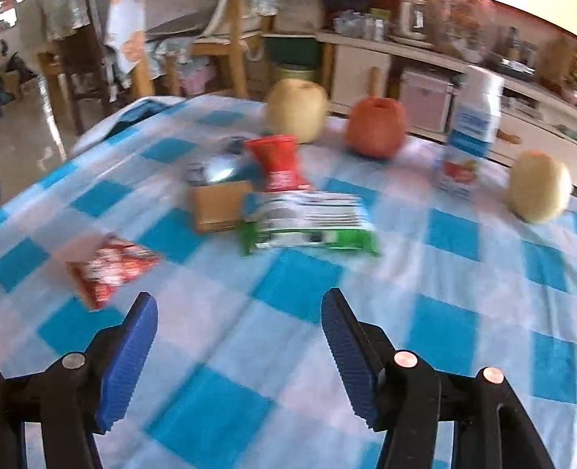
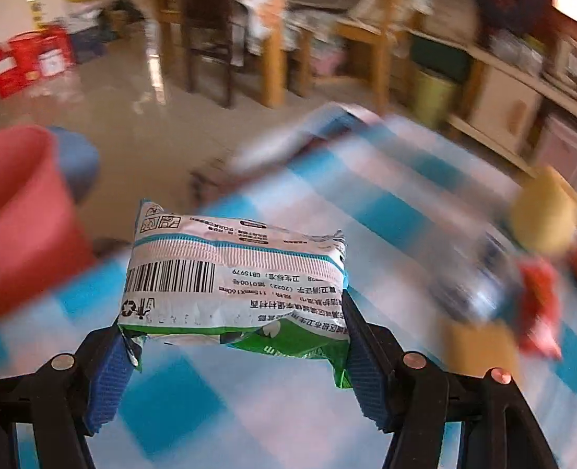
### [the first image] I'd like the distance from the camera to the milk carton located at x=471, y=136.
10.7 in.

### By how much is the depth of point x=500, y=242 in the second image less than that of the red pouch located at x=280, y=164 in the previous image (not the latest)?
2.6 in.

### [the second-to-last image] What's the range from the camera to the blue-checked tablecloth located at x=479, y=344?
7.4 in.

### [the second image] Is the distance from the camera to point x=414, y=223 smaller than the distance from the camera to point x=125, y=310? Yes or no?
No.

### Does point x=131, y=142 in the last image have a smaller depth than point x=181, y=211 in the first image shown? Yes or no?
No.

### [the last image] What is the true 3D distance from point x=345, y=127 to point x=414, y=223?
6.3 in.

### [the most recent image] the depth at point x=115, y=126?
50.2 in.

